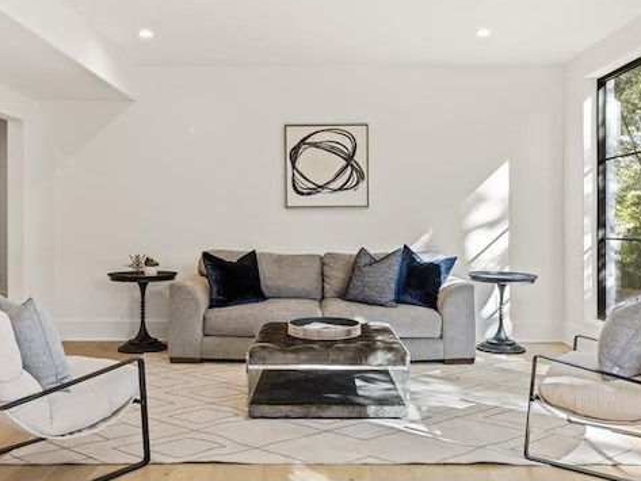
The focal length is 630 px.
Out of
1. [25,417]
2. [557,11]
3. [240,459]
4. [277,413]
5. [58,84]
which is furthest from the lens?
[58,84]

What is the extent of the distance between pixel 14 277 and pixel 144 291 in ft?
4.54

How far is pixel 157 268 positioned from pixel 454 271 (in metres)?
2.86

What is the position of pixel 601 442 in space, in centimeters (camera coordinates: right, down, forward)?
(144, 103, 321)

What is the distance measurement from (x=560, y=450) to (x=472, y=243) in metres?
3.10

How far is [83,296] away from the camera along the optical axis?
20.1 feet

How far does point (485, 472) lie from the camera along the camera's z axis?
2826 mm

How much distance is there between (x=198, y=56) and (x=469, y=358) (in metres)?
3.54

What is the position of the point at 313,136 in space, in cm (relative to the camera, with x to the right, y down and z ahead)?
(-7, -101, 603)

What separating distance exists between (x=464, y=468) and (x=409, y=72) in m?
4.13

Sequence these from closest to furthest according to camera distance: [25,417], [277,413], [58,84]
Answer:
1. [25,417]
2. [277,413]
3. [58,84]

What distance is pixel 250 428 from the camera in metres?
3.42

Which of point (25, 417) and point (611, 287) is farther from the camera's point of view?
point (611, 287)

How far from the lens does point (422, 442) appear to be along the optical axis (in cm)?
319

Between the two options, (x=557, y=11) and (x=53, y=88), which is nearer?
(x=557, y=11)

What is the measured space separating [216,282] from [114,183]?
1.72 m

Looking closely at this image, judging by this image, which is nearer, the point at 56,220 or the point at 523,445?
the point at 523,445

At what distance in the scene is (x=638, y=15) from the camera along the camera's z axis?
4.56 meters

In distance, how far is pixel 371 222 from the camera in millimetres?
6062

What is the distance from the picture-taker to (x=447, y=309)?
16.2 ft

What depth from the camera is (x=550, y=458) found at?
2.98 m

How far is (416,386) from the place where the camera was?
428 cm

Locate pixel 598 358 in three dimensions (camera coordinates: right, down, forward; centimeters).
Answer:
(132, 56, 297)
